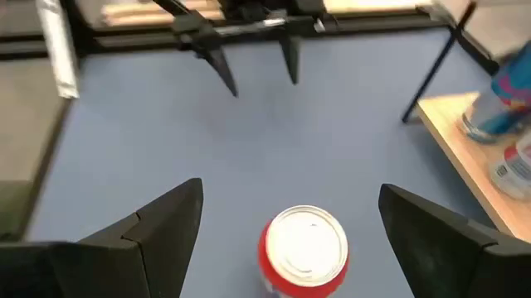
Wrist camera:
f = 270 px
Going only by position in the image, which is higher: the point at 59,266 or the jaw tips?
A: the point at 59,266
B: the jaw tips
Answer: B
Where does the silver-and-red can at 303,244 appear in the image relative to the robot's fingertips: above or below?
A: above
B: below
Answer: B
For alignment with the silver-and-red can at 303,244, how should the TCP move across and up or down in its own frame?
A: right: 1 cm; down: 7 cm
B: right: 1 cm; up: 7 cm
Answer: A
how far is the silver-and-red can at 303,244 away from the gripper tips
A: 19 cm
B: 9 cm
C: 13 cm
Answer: B
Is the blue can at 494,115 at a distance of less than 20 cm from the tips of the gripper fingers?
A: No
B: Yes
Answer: A
